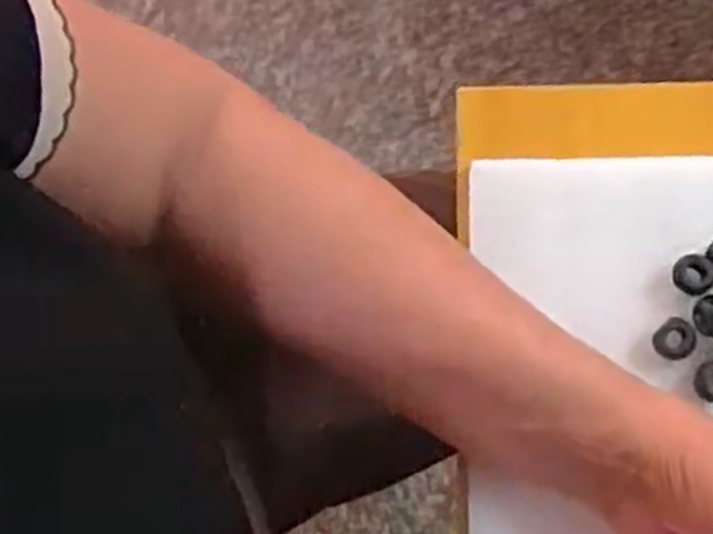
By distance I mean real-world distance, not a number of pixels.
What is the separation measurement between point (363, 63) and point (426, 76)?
67 millimetres

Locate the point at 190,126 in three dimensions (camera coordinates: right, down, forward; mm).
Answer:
(-60, -51, 351)

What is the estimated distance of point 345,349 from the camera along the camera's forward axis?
0.382 meters

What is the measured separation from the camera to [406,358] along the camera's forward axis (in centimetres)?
37.8

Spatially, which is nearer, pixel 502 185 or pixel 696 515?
pixel 696 515

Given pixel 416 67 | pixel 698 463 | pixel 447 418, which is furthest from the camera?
pixel 416 67

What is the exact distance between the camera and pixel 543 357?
36.8cm

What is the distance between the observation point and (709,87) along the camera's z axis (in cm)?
44.0

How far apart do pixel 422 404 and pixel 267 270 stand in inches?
3.24

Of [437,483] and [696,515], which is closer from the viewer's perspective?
[696,515]

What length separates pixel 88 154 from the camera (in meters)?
0.322

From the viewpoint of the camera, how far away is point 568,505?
384 mm

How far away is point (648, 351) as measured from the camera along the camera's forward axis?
0.409 m

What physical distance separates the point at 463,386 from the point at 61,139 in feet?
0.572

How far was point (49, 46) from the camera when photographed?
11.94 inches

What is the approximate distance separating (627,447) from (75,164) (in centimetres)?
22.4

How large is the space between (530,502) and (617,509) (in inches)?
1.38

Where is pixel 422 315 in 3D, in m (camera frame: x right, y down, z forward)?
(0.026, 0.019, 0.372)

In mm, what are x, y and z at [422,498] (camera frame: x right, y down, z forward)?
(63, 218, 898)

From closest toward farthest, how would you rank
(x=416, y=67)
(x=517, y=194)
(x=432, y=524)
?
1. (x=517, y=194)
2. (x=432, y=524)
3. (x=416, y=67)

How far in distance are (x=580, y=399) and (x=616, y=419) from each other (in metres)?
0.015

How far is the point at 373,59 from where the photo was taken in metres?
1.004

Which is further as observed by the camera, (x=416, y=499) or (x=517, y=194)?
(x=416, y=499)
